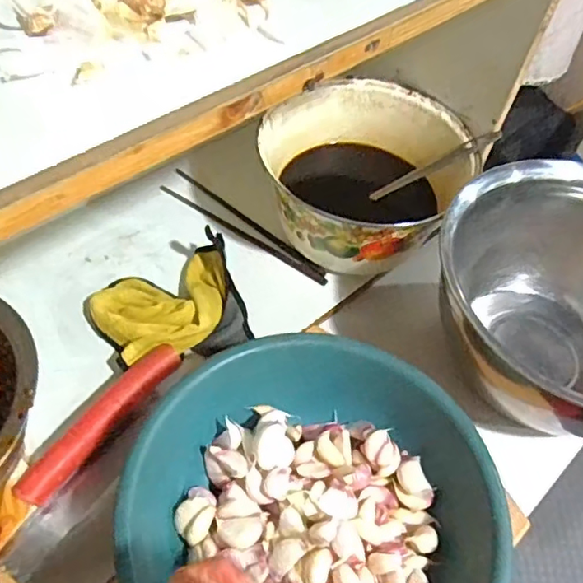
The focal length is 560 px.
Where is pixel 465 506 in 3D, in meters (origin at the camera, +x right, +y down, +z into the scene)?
(0.137, 0.170, 0.445)

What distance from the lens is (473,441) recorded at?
44.9cm

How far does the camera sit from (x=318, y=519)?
0.446 metres

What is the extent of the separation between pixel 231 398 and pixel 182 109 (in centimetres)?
28.6

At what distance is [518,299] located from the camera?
2.129ft

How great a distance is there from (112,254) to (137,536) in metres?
0.343

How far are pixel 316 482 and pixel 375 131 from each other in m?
0.422

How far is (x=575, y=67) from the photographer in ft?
4.801

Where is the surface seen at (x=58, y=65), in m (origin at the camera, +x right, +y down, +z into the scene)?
(-0.119, -0.115, 0.288)

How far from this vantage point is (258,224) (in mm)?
686

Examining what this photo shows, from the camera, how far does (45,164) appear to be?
24.6 centimetres

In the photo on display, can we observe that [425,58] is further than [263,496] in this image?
Yes

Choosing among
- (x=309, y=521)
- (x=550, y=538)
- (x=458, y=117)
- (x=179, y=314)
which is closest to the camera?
(x=309, y=521)

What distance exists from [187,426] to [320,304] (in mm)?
220

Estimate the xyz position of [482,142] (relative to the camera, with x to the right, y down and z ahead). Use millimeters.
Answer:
(206, -160, 607)

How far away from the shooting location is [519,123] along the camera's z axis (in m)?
1.606

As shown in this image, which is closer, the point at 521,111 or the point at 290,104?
the point at 290,104

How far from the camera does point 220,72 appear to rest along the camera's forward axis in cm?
30.0

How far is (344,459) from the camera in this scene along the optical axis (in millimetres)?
481

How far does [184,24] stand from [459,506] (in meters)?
0.399

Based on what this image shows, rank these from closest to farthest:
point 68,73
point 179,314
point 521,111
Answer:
point 68,73 < point 179,314 < point 521,111

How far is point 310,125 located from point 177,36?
0.374 m
